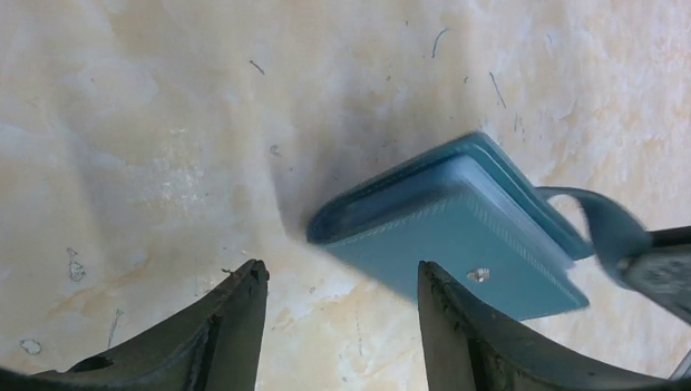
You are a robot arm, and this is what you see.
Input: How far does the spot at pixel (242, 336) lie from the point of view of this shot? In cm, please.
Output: 10.9
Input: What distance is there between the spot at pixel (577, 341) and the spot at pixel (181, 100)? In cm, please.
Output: 33.4
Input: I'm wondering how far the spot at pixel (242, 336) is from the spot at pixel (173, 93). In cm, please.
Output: 8.9
